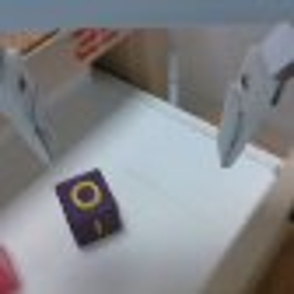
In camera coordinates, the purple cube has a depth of 25.2 cm.
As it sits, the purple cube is 3.6 cm tall.
